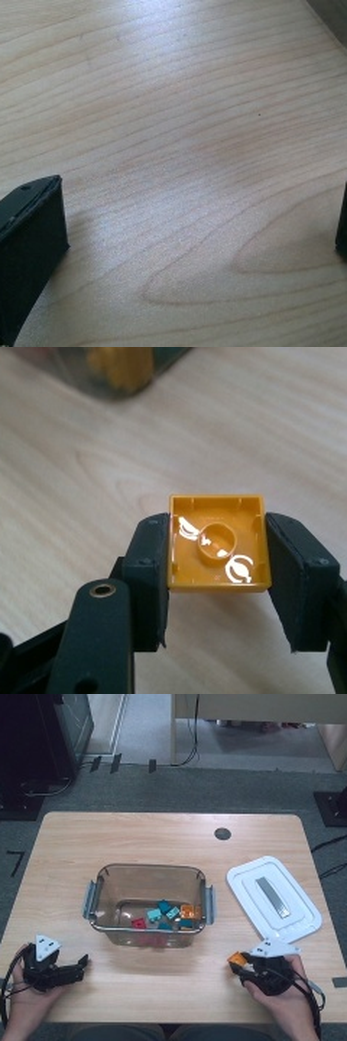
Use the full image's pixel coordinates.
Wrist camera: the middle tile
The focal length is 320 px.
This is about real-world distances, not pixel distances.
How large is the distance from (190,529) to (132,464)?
0.077 meters

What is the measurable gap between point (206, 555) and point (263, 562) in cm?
1.7

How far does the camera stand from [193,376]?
18.3 cm

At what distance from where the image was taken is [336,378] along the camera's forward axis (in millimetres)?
169

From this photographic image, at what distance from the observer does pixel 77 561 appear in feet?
0.467

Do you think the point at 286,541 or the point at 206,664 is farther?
the point at 206,664

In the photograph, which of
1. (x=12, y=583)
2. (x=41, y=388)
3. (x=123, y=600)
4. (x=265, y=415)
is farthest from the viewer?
(x=41, y=388)

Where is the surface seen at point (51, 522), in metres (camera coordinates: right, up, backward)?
(-0.058, -0.001, -0.153)

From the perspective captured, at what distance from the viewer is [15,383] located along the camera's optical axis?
0.658 ft

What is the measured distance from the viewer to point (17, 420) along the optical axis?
186mm

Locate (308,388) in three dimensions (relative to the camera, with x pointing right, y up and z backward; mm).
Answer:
(74, 73, -168)

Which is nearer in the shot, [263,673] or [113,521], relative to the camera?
[263,673]

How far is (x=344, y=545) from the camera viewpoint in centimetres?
12.8

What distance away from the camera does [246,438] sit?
0.158 meters

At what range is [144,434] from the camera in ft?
0.554

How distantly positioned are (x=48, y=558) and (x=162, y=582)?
0.086 meters

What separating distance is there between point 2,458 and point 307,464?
159mm
